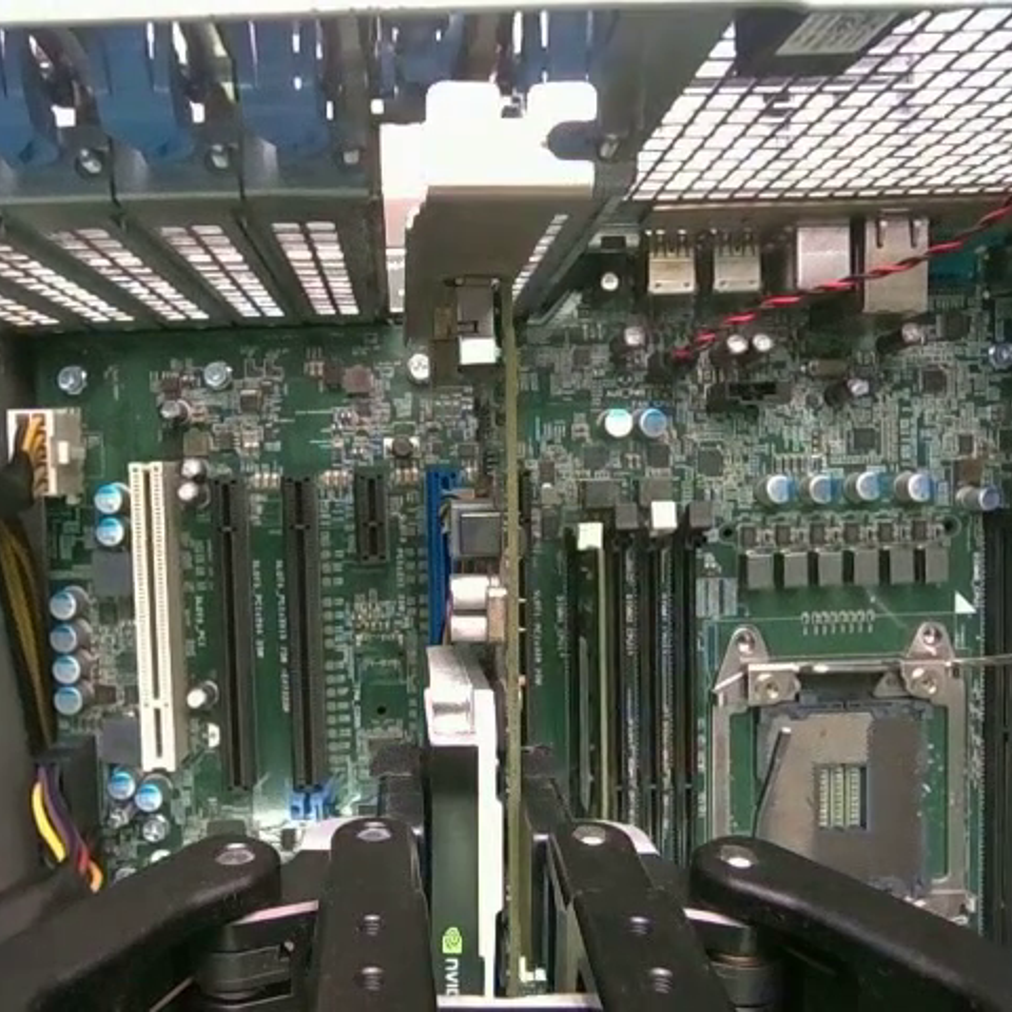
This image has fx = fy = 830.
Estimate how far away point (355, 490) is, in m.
0.234
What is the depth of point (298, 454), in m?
0.240
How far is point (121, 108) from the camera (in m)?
0.117
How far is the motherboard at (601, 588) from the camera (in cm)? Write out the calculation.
True size ≈ 27.7 cm
Endpoints: (51, 588), (991, 588)
Size in pixels = 991 - 51 = 940 px
Distance = focal length · true size / size in pixels = 830 · 27.7 / 940 = 24.5 cm
